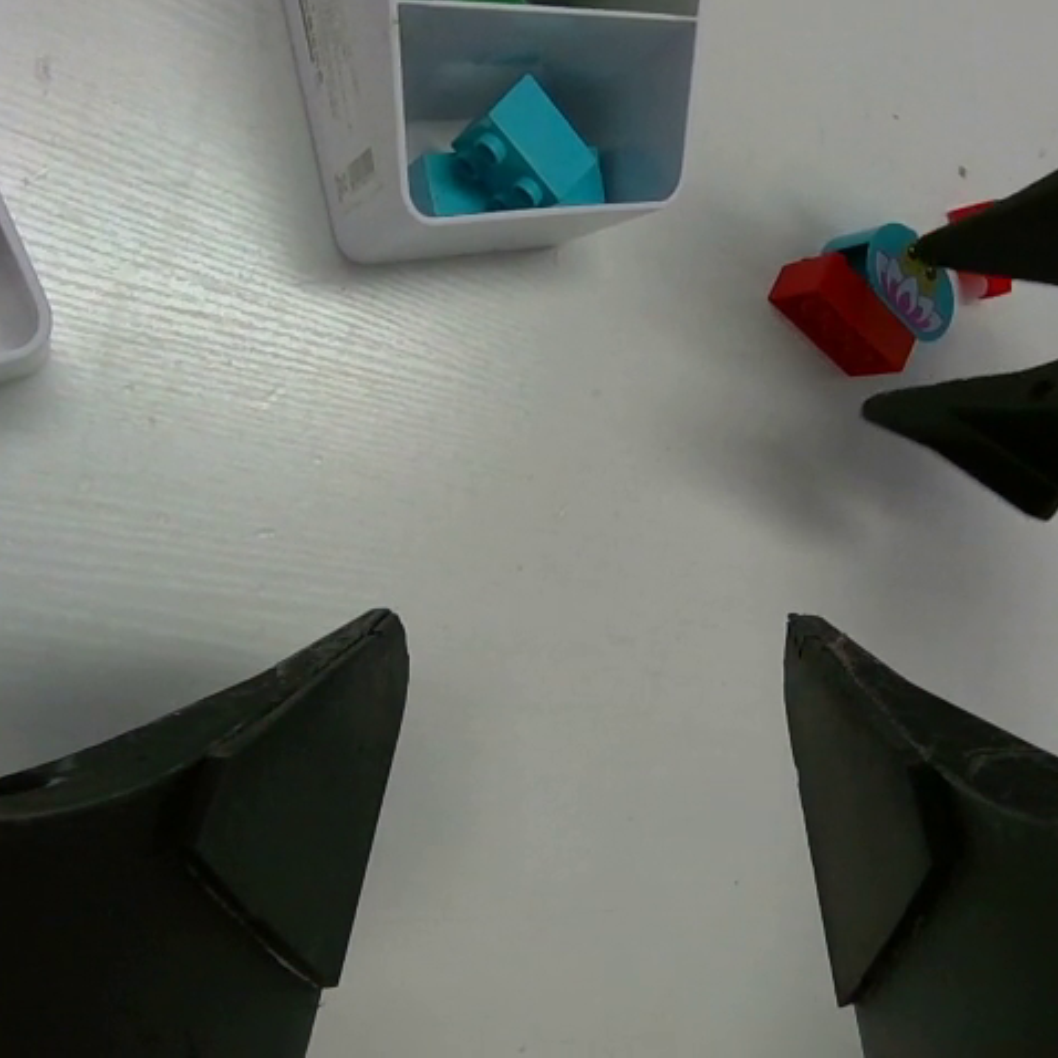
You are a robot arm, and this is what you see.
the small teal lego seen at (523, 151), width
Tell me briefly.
3.4 centimetres wide.
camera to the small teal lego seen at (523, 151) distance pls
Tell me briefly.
25.1 centimetres.
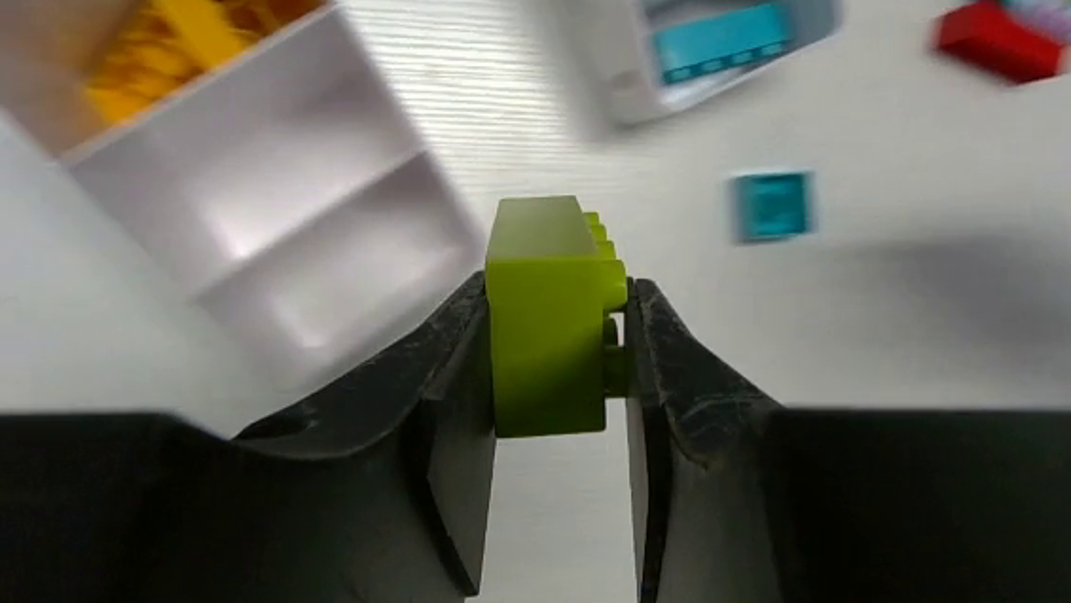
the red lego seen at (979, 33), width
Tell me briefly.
3.0 centimetres wide.
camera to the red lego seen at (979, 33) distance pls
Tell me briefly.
38.6 centimetres.
